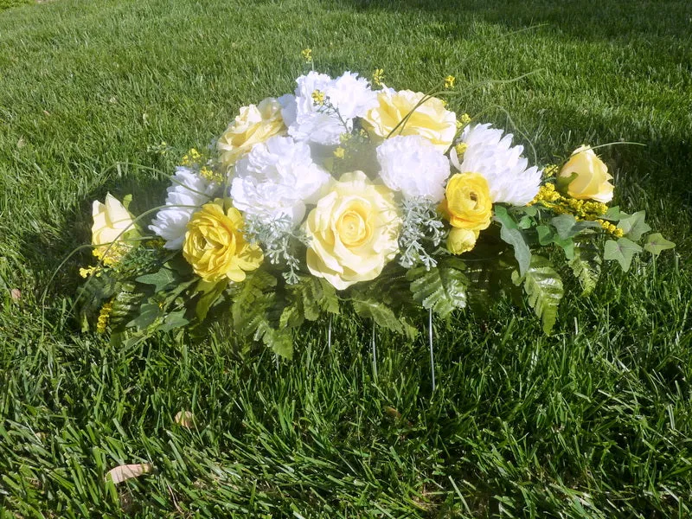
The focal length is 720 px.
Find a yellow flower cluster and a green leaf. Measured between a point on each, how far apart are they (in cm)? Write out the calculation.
Yellow flower cluster: at (574, 207), depth ≈ 89.3 cm
Green leaf: at (542, 291), depth ≈ 85.8 cm
Offset across the image ≈ 11.4 cm
Depth offset = 89.3 - 85.8 = 3.5 cm
Straight-line distance = sqrt(offset across the image^2 + depth offset^2) = sqrt(11.4^2 + 3.5^2) = 11.9 cm
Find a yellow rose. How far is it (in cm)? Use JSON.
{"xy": [352, 231], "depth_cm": 78.5}
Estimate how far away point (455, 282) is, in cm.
84.3
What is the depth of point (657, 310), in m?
0.961
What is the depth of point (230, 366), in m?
0.954
